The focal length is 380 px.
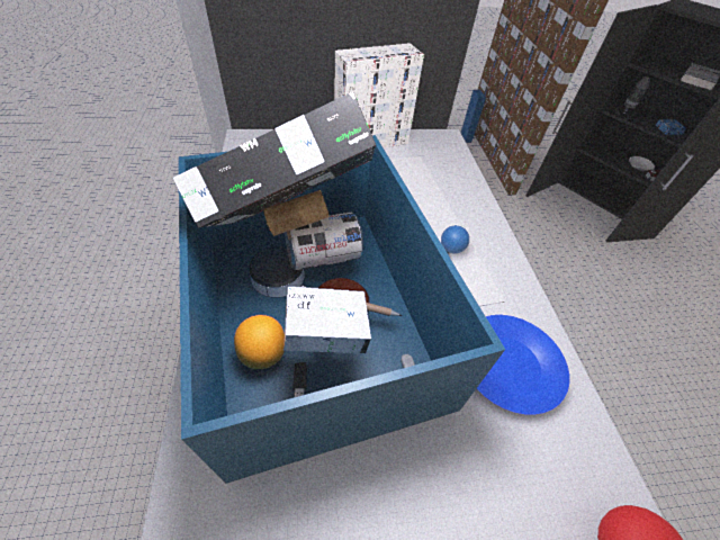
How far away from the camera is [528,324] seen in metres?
0.582

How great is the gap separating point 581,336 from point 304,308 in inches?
58.72

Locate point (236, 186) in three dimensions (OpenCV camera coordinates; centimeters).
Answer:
(-13.3, -9.1, 40.8)

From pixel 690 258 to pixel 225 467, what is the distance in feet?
7.670

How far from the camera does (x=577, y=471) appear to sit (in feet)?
1.523

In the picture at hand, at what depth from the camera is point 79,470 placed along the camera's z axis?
1.120m

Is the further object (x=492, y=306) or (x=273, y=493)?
(x=492, y=306)

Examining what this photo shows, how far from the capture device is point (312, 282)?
2.032 feet

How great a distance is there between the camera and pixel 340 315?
425 mm

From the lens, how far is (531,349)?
56.6 centimetres

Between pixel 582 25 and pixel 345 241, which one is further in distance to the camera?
pixel 582 25

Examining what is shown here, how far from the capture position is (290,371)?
518 mm

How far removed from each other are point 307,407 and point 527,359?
36.9 centimetres

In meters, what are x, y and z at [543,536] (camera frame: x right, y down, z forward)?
(0.205, 0.296, 0.419)

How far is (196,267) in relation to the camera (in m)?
0.462

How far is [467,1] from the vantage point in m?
0.853

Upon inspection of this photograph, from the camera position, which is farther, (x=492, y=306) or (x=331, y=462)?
(x=492, y=306)

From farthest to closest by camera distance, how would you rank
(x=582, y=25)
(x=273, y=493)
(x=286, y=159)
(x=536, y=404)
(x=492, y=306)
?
(x=582, y=25), (x=492, y=306), (x=536, y=404), (x=273, y=493), (x=286, y=159)

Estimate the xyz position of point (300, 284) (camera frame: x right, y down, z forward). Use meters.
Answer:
(-0.095, 0.023, 0.606)

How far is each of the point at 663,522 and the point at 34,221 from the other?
2337 millimetres

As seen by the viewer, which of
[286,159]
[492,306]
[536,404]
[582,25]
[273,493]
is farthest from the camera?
[582,25]

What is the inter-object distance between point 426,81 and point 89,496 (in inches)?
58.61

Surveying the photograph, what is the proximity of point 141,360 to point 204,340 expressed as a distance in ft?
3.741
